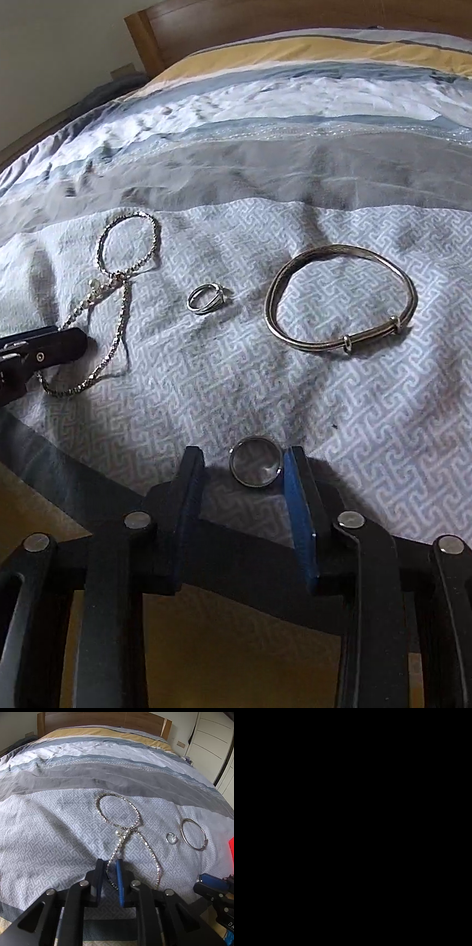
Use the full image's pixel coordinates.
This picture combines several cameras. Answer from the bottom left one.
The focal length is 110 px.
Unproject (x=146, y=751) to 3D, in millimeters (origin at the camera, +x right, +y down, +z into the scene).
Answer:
(181, -451, 516)

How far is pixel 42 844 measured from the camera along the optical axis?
0.10 meters

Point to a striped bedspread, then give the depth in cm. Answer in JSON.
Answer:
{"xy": [57, 827], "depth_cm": 11.8}

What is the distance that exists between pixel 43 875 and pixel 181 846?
0.18 meters

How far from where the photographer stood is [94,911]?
7.6 cm

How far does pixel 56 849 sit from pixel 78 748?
1.609 ft

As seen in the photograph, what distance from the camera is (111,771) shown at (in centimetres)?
23.4

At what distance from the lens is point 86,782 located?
7.01 inches

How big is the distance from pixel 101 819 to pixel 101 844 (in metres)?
0.04

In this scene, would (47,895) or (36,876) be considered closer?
(47,895)

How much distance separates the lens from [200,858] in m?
0.14

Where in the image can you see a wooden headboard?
[101,719]

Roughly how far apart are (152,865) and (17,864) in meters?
0.15

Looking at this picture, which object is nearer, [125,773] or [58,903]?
[58,903]

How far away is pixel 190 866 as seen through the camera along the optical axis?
12.5cm

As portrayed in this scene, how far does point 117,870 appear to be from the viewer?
9.6 cm

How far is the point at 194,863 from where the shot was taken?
12.8 cm

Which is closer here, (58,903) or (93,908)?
(58,903)

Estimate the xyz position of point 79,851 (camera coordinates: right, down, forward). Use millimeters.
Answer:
(-38, 23, 107)
